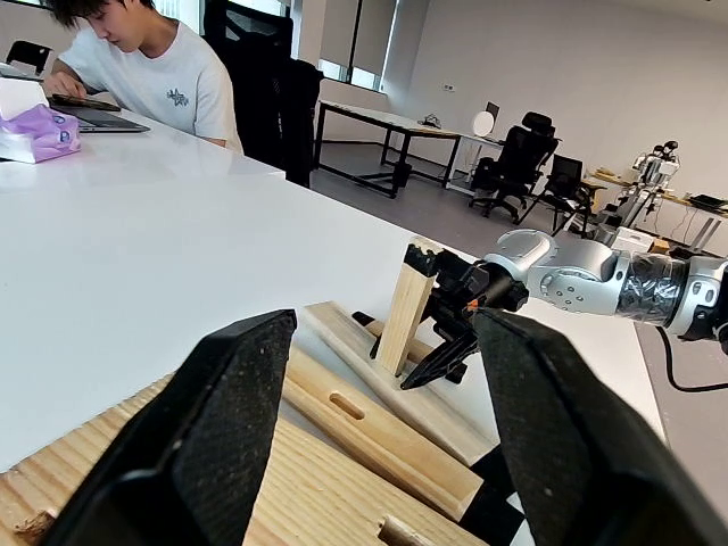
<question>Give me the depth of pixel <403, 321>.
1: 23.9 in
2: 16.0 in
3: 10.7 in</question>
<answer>3</answer>
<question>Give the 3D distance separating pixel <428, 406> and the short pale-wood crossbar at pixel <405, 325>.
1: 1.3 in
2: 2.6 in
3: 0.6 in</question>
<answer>2</answer>
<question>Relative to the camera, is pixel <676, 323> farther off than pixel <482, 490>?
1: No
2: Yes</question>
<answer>2</answer>
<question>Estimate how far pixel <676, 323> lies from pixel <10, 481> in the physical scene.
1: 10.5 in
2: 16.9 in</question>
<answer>2</answer>
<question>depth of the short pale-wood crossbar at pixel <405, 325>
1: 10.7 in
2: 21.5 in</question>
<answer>1</answer>
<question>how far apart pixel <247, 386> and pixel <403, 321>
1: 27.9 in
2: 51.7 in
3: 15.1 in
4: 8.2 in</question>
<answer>4</answer>
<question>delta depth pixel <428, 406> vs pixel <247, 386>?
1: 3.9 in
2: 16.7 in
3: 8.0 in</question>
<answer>3</answer>
